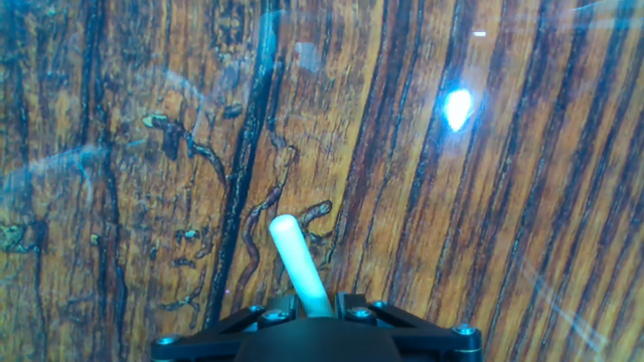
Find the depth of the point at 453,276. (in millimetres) 267
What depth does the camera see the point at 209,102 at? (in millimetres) 228
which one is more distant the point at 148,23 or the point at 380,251 point at 380,251
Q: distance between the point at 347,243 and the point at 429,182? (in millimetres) 57
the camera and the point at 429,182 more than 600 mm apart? Nope
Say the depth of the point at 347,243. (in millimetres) 256
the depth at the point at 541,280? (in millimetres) 273
